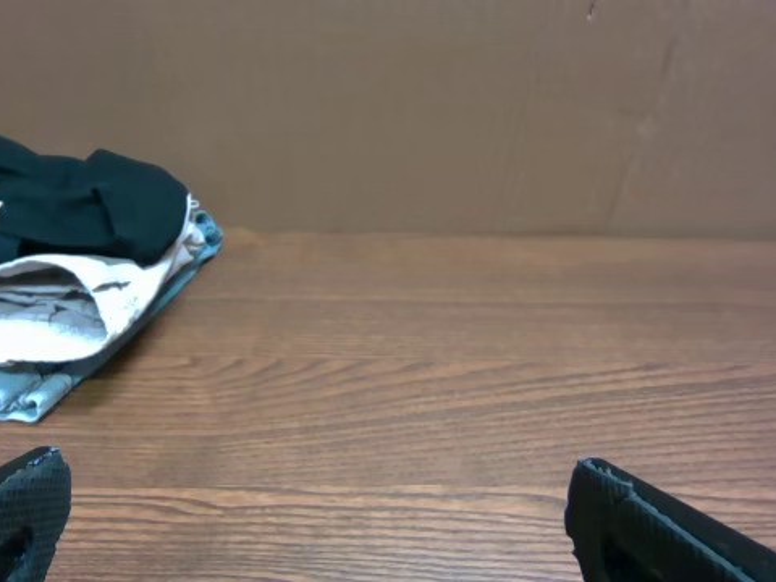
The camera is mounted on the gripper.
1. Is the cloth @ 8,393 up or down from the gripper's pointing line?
In the gripper's frame, the vertical direction toward the cloth @ 8,393 is down.
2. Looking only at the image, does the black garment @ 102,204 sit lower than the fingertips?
No.
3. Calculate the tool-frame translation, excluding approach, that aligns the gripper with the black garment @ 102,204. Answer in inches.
The in-plane displacement from the gripper axis to the black garment @ 102,204 amounts to 6.4 in left and 1.6 in down.
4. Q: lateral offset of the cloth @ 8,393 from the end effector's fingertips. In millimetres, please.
Best guess: 197 mm left.
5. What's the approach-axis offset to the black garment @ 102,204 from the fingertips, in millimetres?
305 mm or so.
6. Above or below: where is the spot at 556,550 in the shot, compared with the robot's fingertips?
In the shot, the spot at 556,550 is below the robot's fingertips.
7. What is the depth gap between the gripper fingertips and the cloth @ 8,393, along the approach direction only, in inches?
7.7 in along the approach axis.
